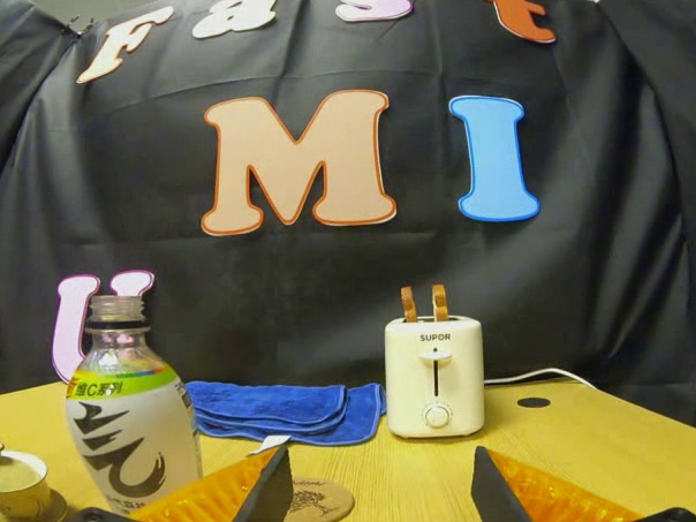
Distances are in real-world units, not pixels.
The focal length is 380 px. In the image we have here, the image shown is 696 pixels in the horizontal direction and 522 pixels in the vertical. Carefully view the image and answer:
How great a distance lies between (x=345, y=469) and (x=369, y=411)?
0.183 metres

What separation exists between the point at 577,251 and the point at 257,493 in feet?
2.482

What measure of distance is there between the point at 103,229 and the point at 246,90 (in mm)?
490

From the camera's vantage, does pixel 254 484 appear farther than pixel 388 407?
No

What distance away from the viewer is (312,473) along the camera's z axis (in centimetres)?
34.7

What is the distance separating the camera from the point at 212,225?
2.295 ft

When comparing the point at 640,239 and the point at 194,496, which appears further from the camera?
the point at 640,239

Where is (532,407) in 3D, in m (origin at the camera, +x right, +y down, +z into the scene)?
(0.297, 0.266, 0.503)

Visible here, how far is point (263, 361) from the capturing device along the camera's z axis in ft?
2.375

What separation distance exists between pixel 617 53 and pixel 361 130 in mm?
776

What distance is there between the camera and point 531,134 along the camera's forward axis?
0.692 metres

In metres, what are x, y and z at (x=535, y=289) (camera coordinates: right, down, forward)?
(0.368, 0.059, 0.664)

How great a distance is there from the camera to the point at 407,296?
0.561m

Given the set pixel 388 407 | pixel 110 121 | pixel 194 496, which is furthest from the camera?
pixel 110 121

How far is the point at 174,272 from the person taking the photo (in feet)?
2.405

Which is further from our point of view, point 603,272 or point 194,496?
point 603,272

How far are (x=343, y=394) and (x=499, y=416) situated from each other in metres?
0.257

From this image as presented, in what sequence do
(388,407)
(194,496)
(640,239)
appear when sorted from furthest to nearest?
1. (640,239)
2. (388,407)
3. (194,496)

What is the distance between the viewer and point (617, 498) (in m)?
0.199

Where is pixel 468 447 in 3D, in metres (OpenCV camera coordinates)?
(0.144, 0.259, 0.385)

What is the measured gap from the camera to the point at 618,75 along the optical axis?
650mm

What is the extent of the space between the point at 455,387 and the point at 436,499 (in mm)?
180

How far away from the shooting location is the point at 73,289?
740 mm
